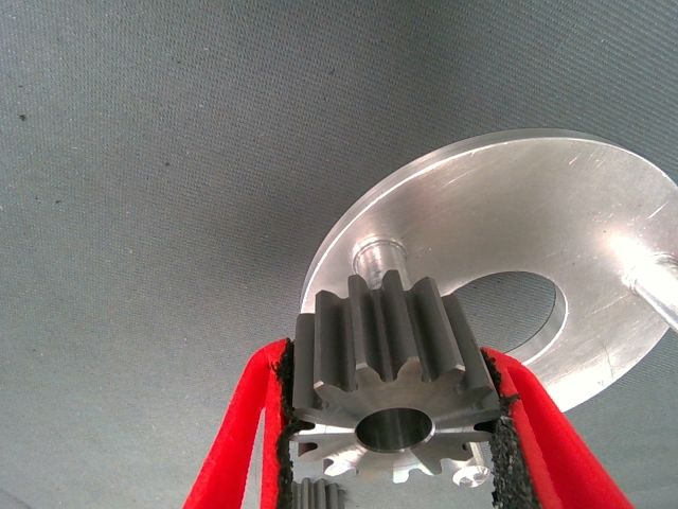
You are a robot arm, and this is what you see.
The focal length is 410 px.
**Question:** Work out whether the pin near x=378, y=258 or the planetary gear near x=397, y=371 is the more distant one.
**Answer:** The pin

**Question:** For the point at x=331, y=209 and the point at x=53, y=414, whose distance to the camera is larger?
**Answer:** The point at x=53, y=414

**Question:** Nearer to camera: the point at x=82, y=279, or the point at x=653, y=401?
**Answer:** The point at x=82, y=279

